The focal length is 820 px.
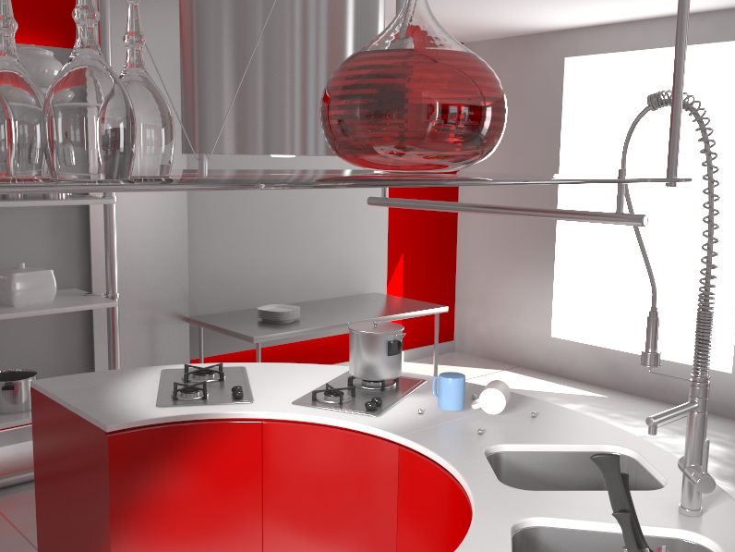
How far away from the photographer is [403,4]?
917 mm

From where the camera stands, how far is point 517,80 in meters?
6.41

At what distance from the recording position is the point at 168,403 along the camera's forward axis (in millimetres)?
2529

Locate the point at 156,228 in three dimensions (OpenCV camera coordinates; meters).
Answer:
(-1.22, -0.27, 4.71)

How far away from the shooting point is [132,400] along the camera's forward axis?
257cm

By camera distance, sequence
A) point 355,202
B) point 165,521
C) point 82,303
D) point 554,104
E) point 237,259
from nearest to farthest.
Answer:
1. point 165,521
2. point 82,303
3. point 237,259
4. point 355,202
5. point 554,104

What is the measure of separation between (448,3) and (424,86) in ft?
14.8

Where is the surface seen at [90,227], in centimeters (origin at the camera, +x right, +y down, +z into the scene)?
(-151, -26, 445)

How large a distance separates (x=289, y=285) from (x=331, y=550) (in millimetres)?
3134

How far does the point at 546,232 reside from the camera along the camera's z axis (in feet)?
20.7

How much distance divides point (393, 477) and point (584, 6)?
3818mm

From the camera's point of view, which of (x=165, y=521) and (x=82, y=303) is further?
(x=82, y=303)

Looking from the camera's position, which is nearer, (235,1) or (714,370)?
(235,1)

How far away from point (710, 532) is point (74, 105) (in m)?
1.65

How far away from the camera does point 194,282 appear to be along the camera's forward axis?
500cm

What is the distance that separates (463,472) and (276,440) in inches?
27.0

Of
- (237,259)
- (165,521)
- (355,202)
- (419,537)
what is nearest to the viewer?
(419,537)

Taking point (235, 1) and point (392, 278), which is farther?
point (392, 278)

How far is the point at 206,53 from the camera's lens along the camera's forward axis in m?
2.36

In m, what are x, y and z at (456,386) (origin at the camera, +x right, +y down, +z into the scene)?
(0.27, 0.33, 2.45)

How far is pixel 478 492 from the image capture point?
1910mm

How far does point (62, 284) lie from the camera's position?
4.45m

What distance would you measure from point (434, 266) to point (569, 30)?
6.96 feet
